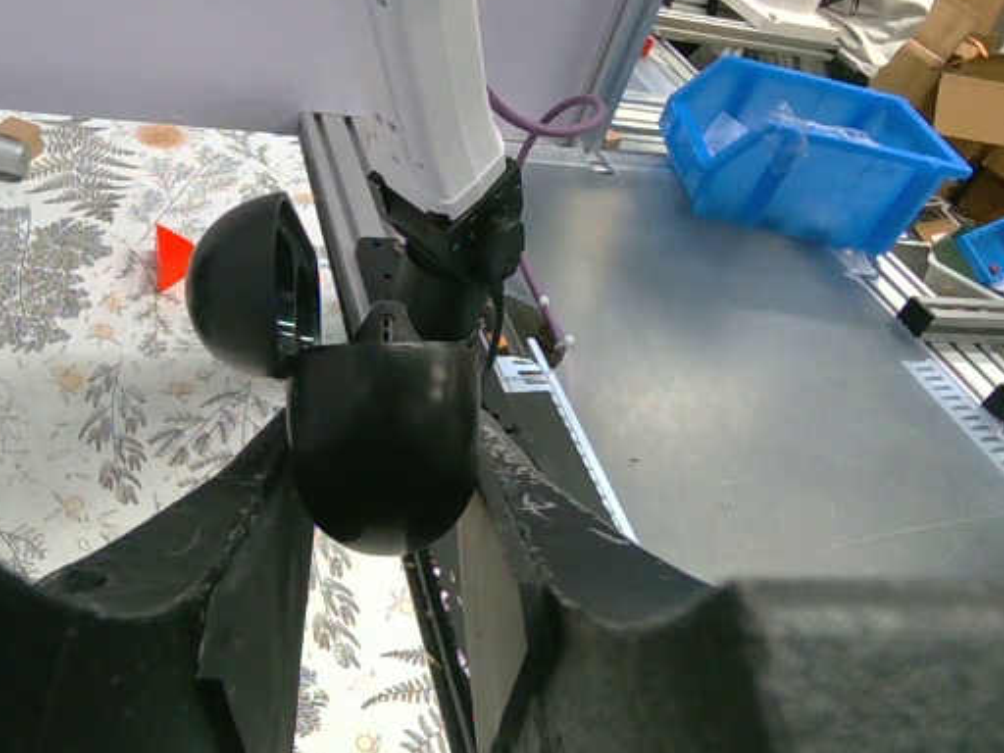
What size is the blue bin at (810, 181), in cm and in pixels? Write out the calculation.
Actual size ~ 26.3 cm
Edge pixels: (661, 122), (937, 188)
Apparent size = sqrt((937 - 661)**2 + (188 - 122)**2) = 284 px
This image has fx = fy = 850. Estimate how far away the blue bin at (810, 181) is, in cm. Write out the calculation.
Depth = focal length * actual size / apparent size = 850 * 26.3 / 284 = 78.7 cm
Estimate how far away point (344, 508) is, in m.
0.098
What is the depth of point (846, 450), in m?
0.598
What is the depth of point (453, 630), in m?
0.423
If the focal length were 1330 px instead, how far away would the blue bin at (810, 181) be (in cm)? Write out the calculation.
Depth = focal length * actual size / apparent size = 1330 * 26.3 / 284 = 123.2 cm
